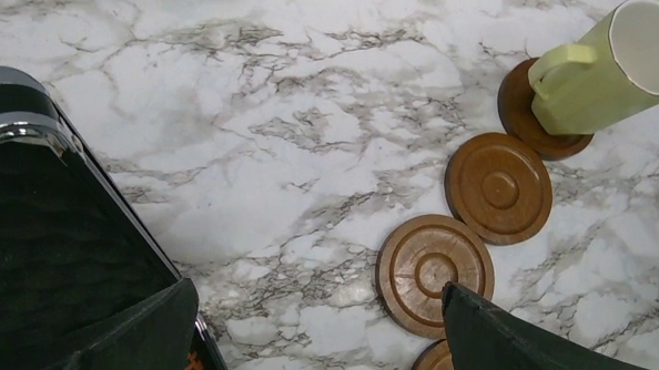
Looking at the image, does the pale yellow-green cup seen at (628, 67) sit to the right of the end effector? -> yes
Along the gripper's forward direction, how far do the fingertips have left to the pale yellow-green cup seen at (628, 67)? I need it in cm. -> 23.8
